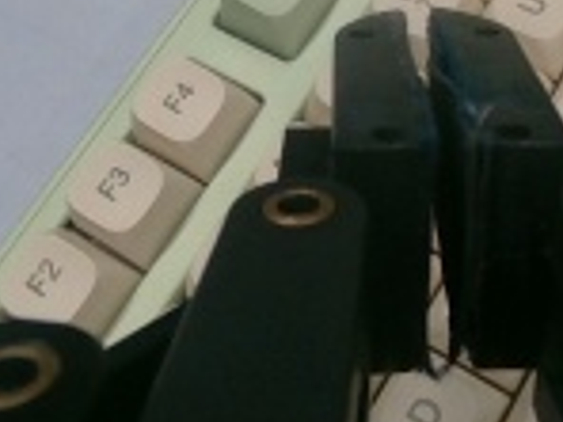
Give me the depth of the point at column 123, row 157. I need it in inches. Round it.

It's roughly 6 in from the lens.

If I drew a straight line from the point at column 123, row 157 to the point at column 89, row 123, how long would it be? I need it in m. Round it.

Just about 0.06 m.

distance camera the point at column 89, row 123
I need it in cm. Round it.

About 20 cm from the camera.

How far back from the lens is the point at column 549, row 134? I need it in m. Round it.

Depth: 0.08 m.

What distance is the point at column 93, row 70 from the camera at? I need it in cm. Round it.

It's roughly 21 cm from the lens.

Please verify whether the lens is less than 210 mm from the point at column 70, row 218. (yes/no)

yes

